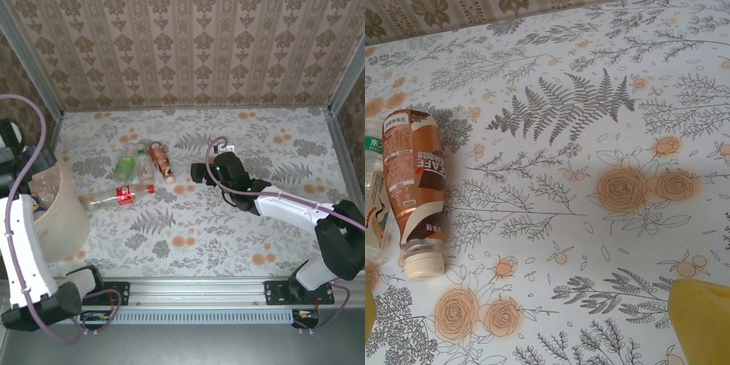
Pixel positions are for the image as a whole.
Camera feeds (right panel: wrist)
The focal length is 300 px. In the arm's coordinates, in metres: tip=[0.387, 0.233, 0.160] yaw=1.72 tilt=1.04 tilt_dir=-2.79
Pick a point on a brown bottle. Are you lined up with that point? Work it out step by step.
Brown bottle: at (412, 178)
Where the gripper would land, going straight down: (585, 336)
Offset right in the image ≈ -0.128 m
Offset up in the image ≈ 0.125 m
Image right, in the arm's axes = (cos(yaw), sin(yaw)) = (cos(1.72), sin(1.72)) = (-0.149, 0.989)
Image up, in the arm's axes = (-sin(yaw), cos(yaw)) = (-0.989, -0.149)
Move = offset right × image right + offset up × image up = -0.128 × (-0.149, 0.989) + 0.125 × (-0.989, -0.149) = (-0.105, -0.145) m
Goal = tip + move = (0.387, 0.233) + (-0.105, -0.145) = (0.282, 0.088) m
Length of the move = √((-0.105)² + (-0.145)²) = 0.179 m
Lined up (within 0.02 m)? 0.179 ≥ 0.02, so no
